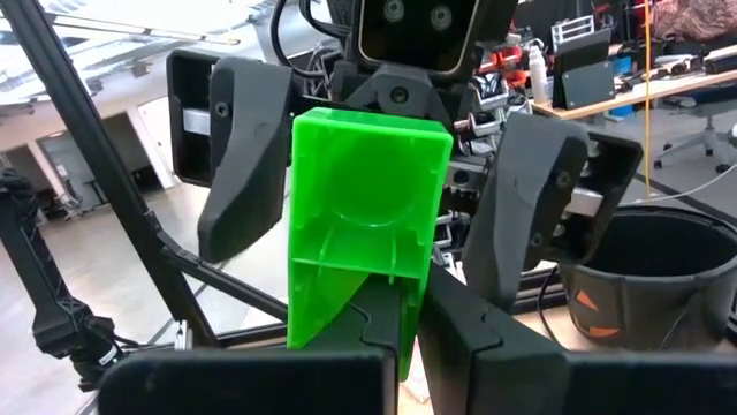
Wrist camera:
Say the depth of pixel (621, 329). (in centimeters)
About 39.1cm.
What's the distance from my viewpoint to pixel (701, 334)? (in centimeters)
I'd say 36.8cm.
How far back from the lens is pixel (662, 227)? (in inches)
It's about 17.9in away.
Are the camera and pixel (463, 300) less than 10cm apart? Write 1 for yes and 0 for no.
1
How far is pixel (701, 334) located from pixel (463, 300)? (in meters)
Approximately 0.442m.
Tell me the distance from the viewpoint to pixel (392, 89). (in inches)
The depth is 5.9in.
